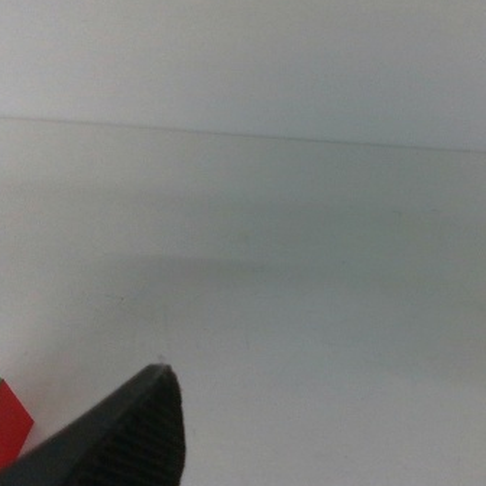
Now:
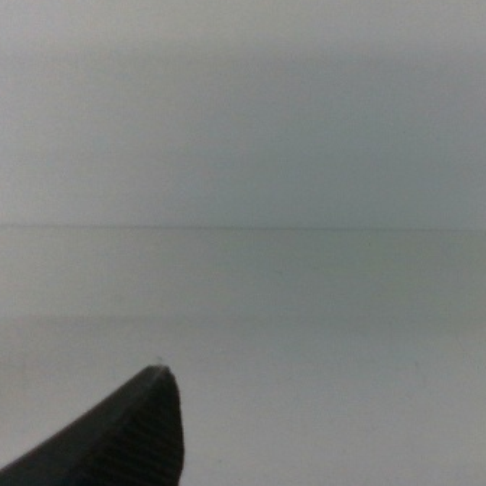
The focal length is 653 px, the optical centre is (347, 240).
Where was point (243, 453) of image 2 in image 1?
[370, 453]
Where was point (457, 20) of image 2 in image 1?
out of view
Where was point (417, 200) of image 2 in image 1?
out of view
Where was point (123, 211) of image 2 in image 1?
[246, 126]
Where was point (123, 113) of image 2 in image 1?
[246, 32]
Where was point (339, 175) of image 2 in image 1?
[471, 103]
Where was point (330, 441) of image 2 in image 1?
[450, 447]
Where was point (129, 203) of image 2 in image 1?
[252, 119]
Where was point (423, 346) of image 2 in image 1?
out of view
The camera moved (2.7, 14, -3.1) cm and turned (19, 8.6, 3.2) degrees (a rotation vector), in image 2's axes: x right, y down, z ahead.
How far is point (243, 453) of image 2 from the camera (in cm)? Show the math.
In image 1: (370, 453)
Lens distortion: small
Corrected for the turn = (370, 453) rotated by (-19, -8.6, -3.2) degrees = (287, 736)
Shift in y = 736 - 453 = 283 px
Pixels from centre = 736 - 240 = 496 px
Depth = (focal length * move down - pixels from centre * move ahead) / shift = (653 * 14 - 496 * (-3.1)) / 283 = (9142 - (-1537.6)) / 283 = 10679.6 / 283 = 37.7 cm
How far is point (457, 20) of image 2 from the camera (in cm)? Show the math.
In image 1: out of view, so can't triangulate
Estimated depth ≈ 58.8 cm
